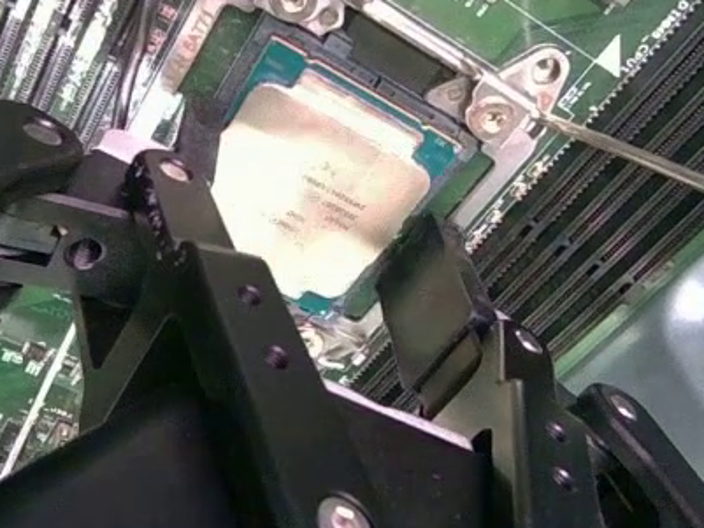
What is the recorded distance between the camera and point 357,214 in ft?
0.49

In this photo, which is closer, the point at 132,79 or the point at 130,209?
the point at 130,209

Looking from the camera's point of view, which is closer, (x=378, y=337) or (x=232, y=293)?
(x=232, y=293)

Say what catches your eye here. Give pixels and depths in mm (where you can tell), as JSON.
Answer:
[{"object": "thin lever rod", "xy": [697, 178]}, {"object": "cpu", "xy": [320, 178], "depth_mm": 144}]

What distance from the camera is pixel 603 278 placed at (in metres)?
0.17

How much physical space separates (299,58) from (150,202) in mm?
46

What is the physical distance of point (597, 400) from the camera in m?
0.12

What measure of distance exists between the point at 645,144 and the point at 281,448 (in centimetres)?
11.9

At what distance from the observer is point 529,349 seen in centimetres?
11.7

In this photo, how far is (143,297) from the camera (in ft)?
0.32

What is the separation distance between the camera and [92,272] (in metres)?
0.10

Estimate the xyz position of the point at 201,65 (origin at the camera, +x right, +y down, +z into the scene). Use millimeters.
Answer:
(-30, -40, 135)

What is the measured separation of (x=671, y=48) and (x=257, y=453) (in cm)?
12.2

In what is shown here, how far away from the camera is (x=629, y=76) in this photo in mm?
146

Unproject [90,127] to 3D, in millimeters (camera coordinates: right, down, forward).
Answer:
(-55, -29, 140)

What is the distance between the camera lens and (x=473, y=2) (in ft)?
0.44

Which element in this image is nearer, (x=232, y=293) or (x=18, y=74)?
(x=232, y=293)

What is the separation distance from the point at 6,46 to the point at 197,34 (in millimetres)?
38
